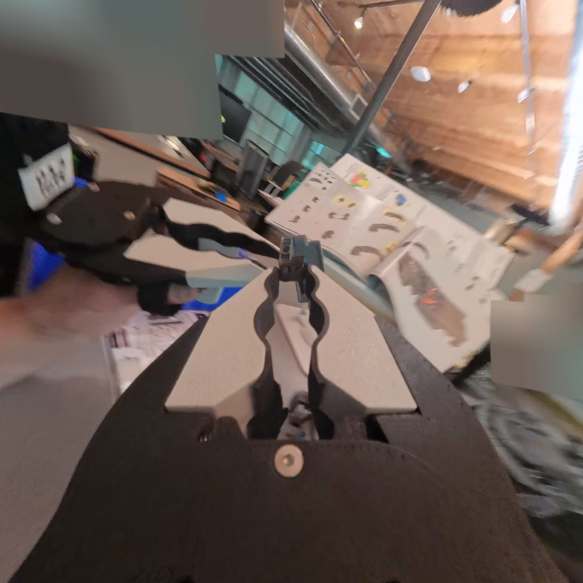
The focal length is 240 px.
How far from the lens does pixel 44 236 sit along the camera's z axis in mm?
154

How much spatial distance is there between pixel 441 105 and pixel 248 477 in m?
6.099

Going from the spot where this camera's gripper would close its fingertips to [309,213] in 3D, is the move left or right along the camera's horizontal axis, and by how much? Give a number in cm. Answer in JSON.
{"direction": "right", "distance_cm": 3.8}

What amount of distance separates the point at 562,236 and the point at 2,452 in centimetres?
744.0

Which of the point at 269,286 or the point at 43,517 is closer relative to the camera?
the point at 269,286

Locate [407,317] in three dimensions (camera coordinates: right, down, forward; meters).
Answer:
(0.195, 0.043, 0.412)

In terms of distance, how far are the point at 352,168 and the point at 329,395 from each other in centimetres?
62.7

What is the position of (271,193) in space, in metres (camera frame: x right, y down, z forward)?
(-0.279, -1.348, 3.379)

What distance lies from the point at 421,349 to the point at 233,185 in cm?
171.9

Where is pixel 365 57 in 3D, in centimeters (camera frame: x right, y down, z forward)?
(125.3, -394.9, 412.8)

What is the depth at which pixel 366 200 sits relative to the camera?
530 millimetres

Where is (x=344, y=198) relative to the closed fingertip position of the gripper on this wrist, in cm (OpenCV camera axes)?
(11.5, -18.7, 37.9)

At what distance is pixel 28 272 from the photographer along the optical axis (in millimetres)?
282

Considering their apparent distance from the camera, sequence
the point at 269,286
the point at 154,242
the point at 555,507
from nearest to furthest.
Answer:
the point at 269,286 → the point at 154,242 → the point at 555,507

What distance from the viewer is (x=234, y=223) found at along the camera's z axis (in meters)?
0.197

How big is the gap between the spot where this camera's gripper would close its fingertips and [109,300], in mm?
146

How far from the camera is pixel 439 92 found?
437.1 centimetres

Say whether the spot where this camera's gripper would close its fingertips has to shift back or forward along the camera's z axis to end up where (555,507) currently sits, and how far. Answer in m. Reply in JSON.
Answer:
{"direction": "forward", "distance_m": 0.230}

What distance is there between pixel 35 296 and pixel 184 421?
8.35 inches

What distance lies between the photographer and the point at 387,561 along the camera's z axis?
0.125 ft

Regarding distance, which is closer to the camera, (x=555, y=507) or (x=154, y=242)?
(x=154, y=242)

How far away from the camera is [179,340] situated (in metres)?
0.083

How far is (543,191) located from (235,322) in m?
6.910

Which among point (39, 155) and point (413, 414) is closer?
point (413, 414)

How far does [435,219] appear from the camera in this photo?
544 mm

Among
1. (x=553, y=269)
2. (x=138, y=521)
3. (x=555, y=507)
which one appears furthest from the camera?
(x=553, y=269)

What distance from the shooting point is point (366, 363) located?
75 millimetres
